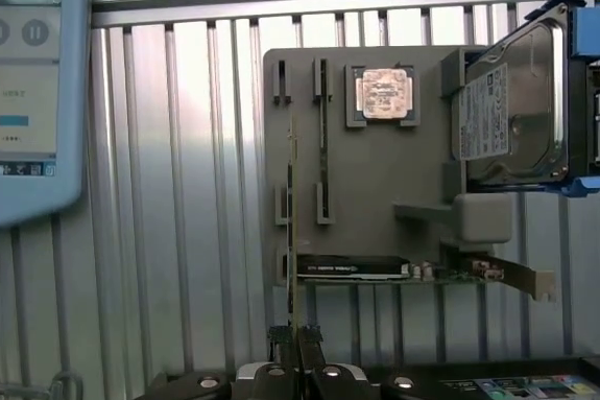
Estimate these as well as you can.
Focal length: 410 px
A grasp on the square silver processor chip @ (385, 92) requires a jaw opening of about two inches.
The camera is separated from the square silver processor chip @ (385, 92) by fourteen inches.
